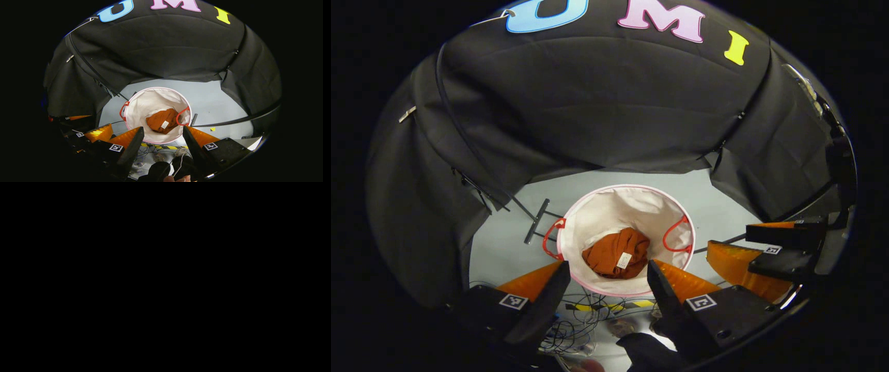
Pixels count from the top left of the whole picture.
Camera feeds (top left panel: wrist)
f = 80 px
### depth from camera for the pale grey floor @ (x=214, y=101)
It's about 98.1 cm away.

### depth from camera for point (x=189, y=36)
It's about 46.2 cm away.

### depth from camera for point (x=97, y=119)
It's about 92.5 cm away.

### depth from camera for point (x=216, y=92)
It's about 102.7 cm away.

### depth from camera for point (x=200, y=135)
It's about 10.2 cm away.

